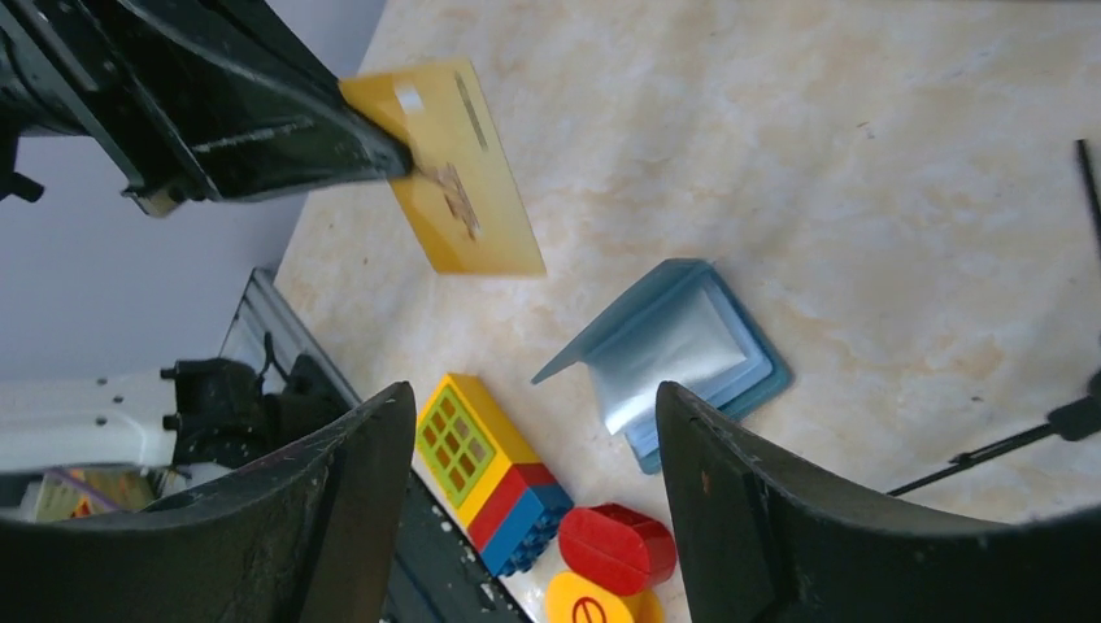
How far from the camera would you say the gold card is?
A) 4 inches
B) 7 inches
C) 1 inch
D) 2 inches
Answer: B)
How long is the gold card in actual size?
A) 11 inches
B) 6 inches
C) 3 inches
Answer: C)
